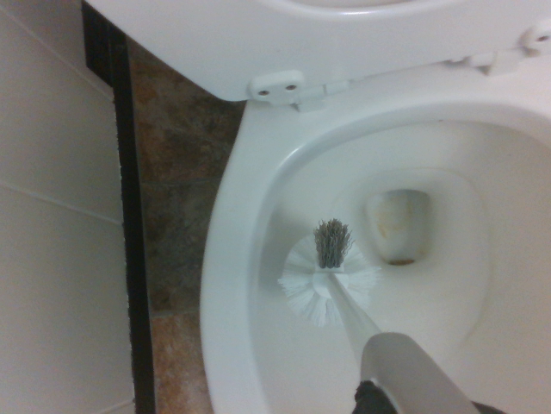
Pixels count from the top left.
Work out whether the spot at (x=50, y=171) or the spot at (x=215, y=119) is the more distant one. The spot at (x=215, y=119).
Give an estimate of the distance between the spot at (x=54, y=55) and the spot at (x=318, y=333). 44cm.
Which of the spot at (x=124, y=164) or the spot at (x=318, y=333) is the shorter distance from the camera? The spot at (x=318, y=333).
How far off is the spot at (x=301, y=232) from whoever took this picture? 51cm.
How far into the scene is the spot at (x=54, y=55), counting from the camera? 63cm.
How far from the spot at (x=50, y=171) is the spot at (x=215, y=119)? 32cm.
